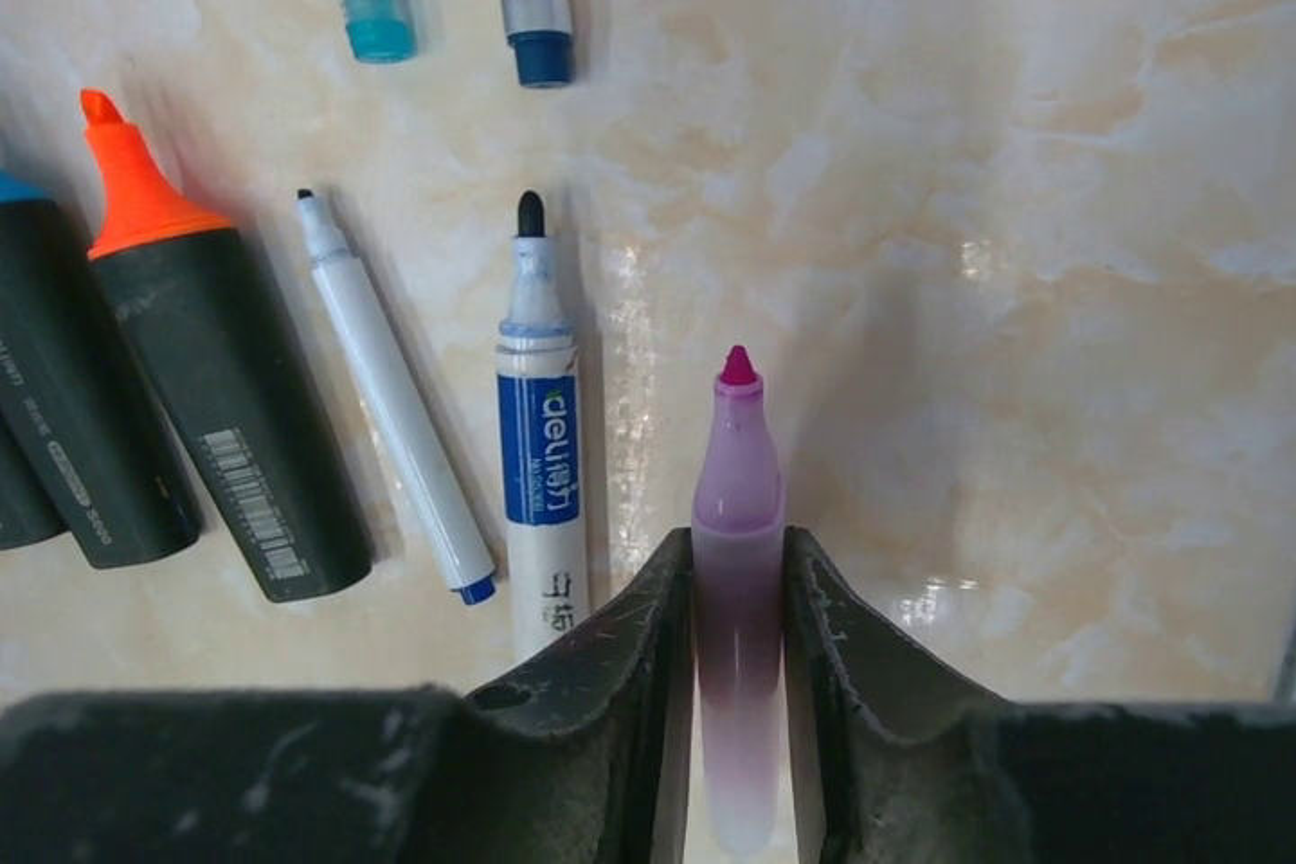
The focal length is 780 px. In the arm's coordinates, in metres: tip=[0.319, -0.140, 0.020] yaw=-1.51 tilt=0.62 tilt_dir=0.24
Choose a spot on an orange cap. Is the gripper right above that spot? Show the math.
Orange cap: pixel (150, 215)
Where the gripper would land: (743, 544)
Offset right in the image ≈ -0.106 m
Offset up in the image ≈ 0.061 m
Image right, in the arm's axes = (cos(yaw), sin(yaw)) = (cos(-1.51), sin(-1.51)) = (0.061, -0.998)
Image up, in the arm's axes = (-sin(yaw), cos(yaw)) = (0.998, 0.061)
Move = offset right × image right + offset up × image up = -0.106 × (0.061, -0.998) + 0.061 × (0.998, 0.061) = (0.054, 0.110) m
New position = tip + move = (0.319, -0.140) + (0.054, 0.110) = (0.373, -0.030) m
Length of the move = √(0.054² + 0.110²) = 0.123 m
Lined up (within 0.02 m)? 0.123 ≥ 0.02, so no
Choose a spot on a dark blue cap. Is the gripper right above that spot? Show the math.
Dark blue cap: pixel (542, 45)
Where the gripper would land: (743, 544)
Offset right in the image ≈ -0.032 m
Offset up in the image ≈ 0.087 m
Image right, in the arm's axes = (cos(yaw), sin(yaw)) = (cos(-1.51), sin(-1.51)) = (0.061, -0.998)
Image up, in the arm's axes = (-sin(yaw), cos(yaw)) = (0.998, 0.061)
Move = offset right × image right + offset up × image up = -0.032 × (0.061, -0.998) + 0.087 × (0.998, 0.061) = (0.085, 0.037) m
New position = tip + move = (0.319, -0.140) + (0.085, 0.037) = (0.404, -0.103) m
Length of the move = √(0.085² + 0.037²) = 0.093 m
Lined up (within 0.02 m)? 0.093 ≥ 0.02, so no
